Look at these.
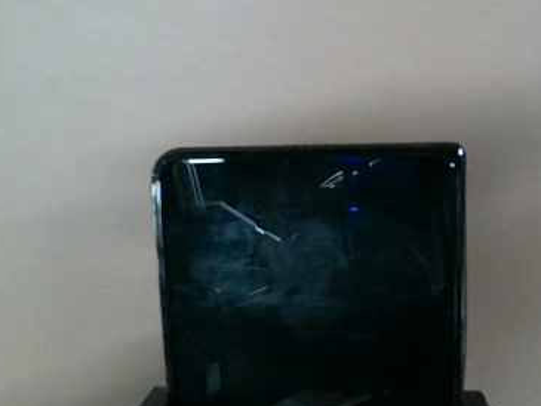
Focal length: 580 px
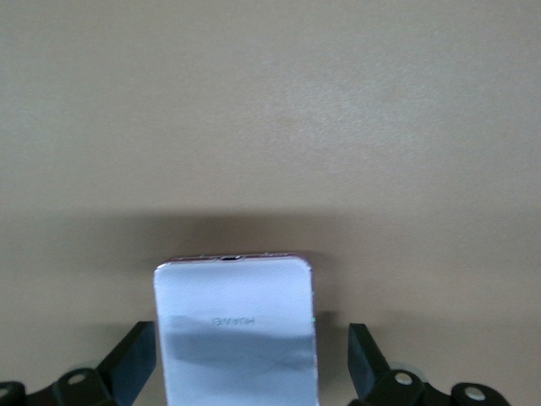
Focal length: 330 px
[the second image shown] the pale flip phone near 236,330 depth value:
13.9 cm
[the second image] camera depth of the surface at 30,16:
15.0 cm
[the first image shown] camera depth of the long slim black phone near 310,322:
14.4 cm
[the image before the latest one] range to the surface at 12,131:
20.7 cm
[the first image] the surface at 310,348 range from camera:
14.5 cm
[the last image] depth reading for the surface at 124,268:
16.2 cm
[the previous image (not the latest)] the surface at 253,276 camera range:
14.4 cm
